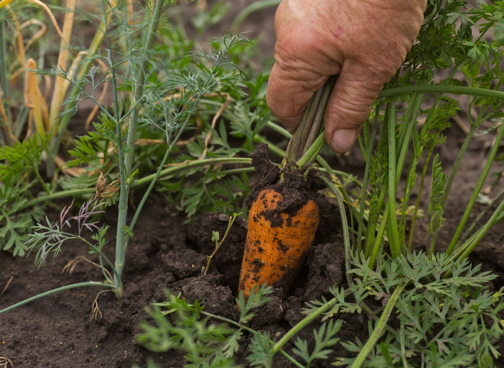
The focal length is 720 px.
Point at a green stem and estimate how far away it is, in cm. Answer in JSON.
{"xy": [142, 179], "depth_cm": 47.8}
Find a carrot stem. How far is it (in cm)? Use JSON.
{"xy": [310, 130], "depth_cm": 41.5}
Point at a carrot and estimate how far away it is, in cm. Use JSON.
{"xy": [276, 242], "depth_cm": 41.6}
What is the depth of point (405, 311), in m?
0.369
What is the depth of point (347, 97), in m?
0.391
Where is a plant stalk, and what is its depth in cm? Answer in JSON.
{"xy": [378, 327], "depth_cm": 35.8}
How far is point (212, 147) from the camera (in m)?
0.505
